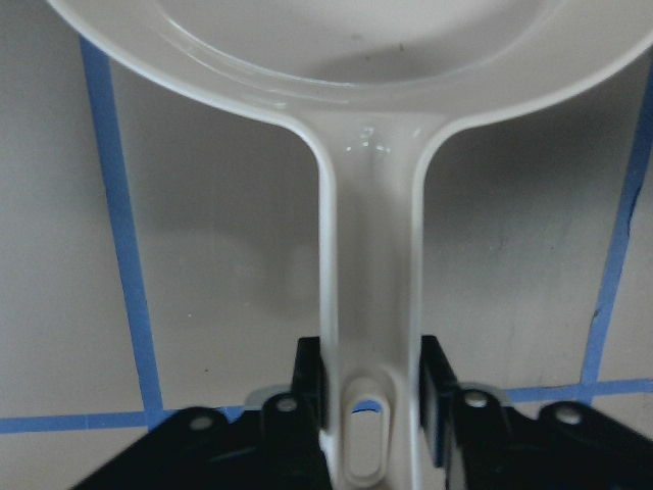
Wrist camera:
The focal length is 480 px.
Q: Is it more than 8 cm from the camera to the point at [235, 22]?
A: Yes
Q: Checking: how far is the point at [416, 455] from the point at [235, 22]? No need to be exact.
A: 17 cm or so.
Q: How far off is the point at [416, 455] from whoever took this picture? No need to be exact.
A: That's 15 cm.
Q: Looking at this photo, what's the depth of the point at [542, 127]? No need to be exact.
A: Around 21 cm.
